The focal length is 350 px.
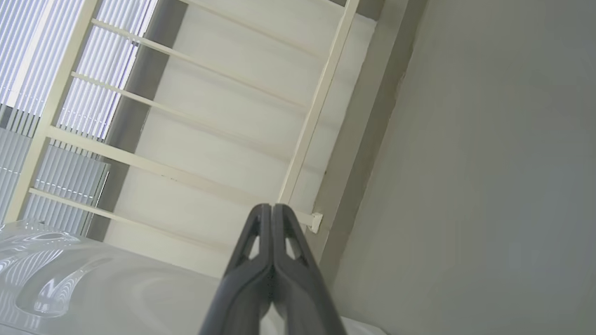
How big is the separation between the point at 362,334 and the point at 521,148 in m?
0.454

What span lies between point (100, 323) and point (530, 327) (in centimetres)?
58.3

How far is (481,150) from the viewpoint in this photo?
29.73 inches

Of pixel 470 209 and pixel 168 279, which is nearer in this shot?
pixel 168 279

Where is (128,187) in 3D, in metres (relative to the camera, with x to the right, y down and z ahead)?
(-0.528, 0.065, 1.046)

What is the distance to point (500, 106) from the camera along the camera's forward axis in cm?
74.0

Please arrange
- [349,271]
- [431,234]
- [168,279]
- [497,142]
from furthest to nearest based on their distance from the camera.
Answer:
[349,271] > [431,234] > [497,142] > [168,279]

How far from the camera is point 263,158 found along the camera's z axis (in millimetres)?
1149

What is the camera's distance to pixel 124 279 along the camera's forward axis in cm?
53.9

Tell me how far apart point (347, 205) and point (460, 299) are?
0.522m

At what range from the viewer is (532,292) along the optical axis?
550 mm

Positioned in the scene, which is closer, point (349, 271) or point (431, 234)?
point (431, 234)

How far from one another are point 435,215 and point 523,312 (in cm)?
29.6

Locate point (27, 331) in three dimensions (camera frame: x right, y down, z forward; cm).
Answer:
(-26.8, 16.3, 31.9)

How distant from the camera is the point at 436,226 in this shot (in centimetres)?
81.0

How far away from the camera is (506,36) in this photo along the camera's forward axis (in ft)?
2.584

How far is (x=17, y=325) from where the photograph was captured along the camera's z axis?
32.0cm

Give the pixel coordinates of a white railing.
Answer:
[234,81]
